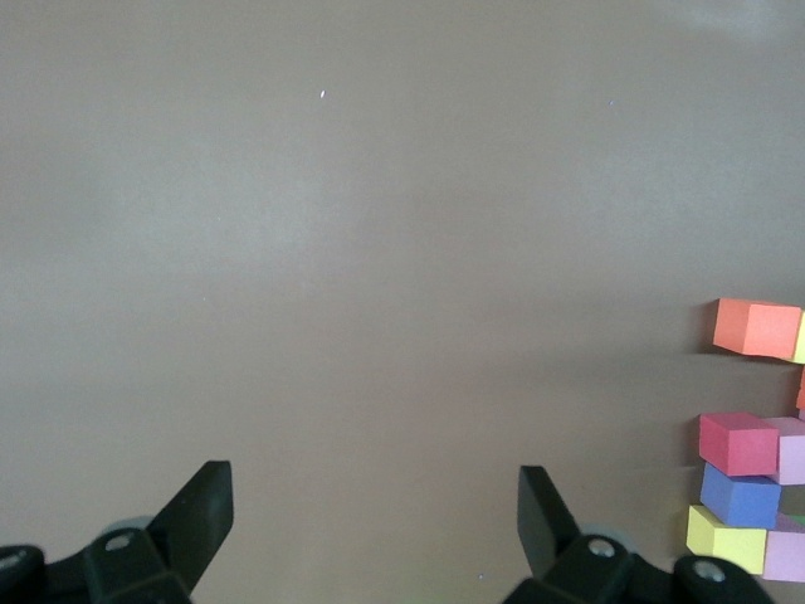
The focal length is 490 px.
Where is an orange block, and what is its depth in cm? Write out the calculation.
Pixel: (756, 327)
Endpoints: (753, 356), (761, 302)
Apparent size = sqrt((761 - 753)**2 + (356 - 302)**2) = 55 px
Real size ~ 6.6 cm
Distance from the camera = focal length * real size / apparent size = 490 * 6.6 / 55 = 58.8 cm
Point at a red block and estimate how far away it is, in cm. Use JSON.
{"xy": [738, 443], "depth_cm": 59.4}
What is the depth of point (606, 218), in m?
0.622
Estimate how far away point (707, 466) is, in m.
0.653
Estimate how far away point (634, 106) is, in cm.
60.4
